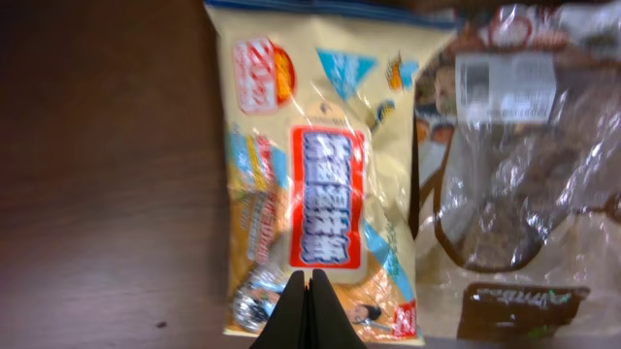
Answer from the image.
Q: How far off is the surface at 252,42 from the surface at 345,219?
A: It's about 10.8 cm.
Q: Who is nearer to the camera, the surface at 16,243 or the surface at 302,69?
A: The surface at 302,69 is closest.
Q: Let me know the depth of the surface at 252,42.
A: 16.0 cm.
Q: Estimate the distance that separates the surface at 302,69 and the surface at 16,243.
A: Looks like 24.8 cm.
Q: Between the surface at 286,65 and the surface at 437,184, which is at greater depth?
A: The surface at 437,184, it's more distant.
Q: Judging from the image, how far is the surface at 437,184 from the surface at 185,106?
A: approx 16.7 cm
